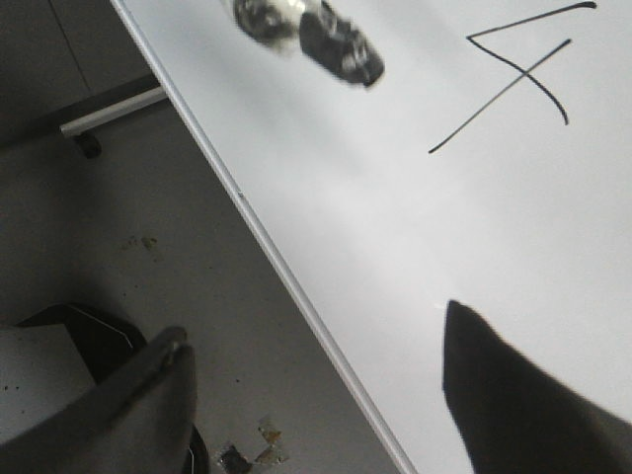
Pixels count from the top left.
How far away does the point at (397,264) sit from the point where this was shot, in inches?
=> 15.9 inches.
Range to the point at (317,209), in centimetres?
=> 44.7 centimetres.
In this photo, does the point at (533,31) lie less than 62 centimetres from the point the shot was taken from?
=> Yes.
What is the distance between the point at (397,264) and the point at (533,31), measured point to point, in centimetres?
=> 19.4 centimetres.
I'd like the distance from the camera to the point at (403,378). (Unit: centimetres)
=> 42.3 centimetres.
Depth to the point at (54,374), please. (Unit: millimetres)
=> 771 millimetres.
